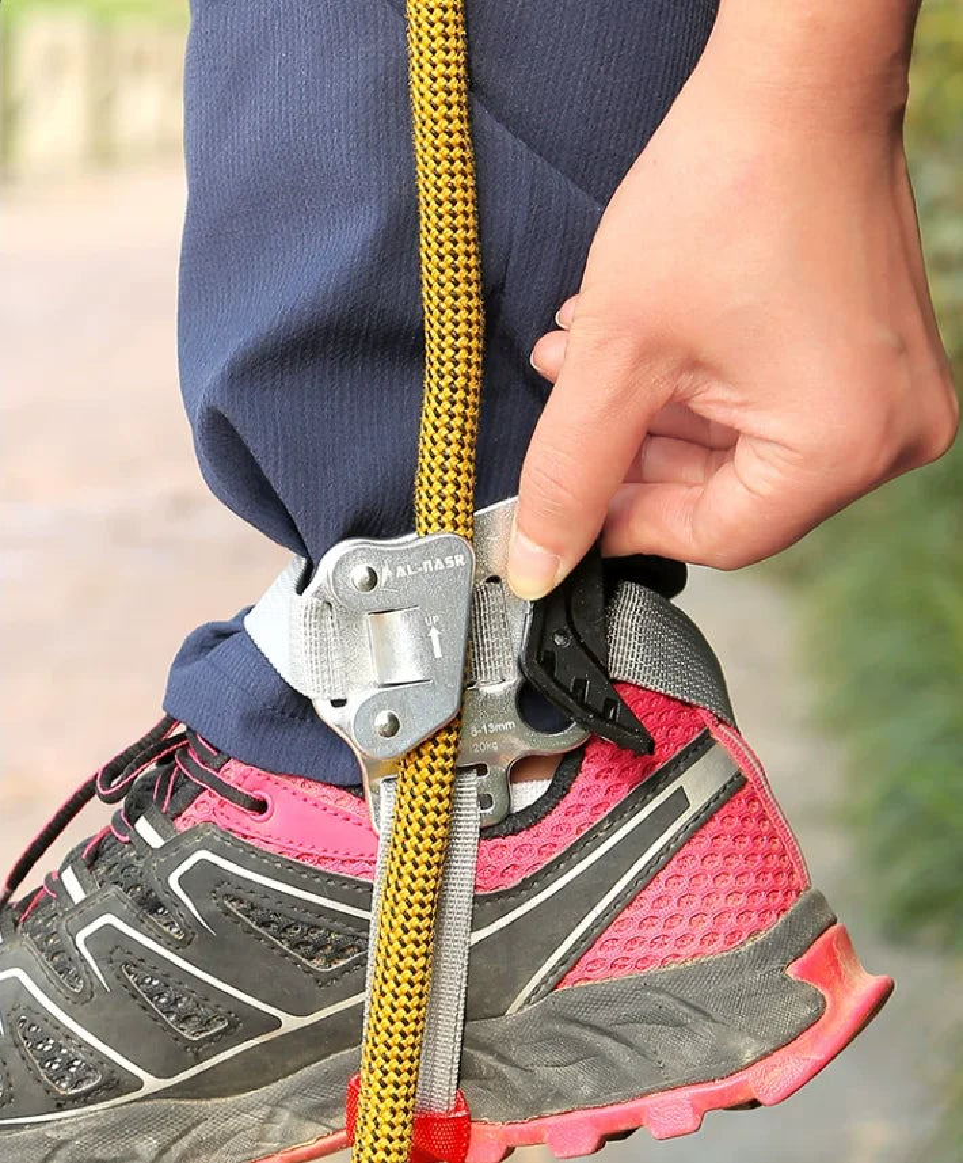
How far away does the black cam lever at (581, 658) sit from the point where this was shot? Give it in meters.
Estimated at 0.523 m.
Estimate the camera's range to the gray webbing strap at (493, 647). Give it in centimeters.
Depth: 52.2 cm.
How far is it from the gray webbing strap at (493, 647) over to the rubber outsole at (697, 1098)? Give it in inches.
About 4.2 in.
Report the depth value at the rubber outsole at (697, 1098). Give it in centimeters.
The camera is 53.7 cm from the rubber outsole at (697, 1098).
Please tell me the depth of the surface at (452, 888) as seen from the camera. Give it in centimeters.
It's 52.7 cm away.
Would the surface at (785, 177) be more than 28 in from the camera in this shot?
no
